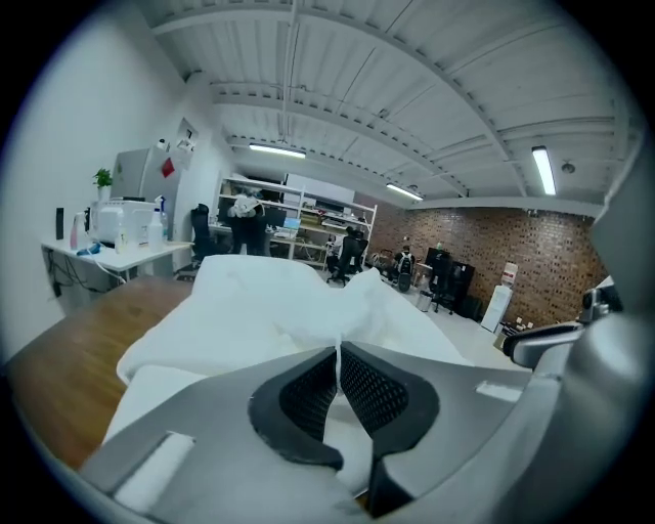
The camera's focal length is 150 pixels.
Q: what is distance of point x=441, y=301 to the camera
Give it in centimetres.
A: 287.6 centimetres.
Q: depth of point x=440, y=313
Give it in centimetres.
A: 257.5 centimetres.
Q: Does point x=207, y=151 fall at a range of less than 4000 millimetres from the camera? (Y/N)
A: Y.
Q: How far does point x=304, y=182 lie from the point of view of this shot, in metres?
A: 4.862 metres.
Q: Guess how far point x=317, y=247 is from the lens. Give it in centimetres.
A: 364.9 centimetres.
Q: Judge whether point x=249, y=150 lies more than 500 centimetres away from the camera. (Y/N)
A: N.
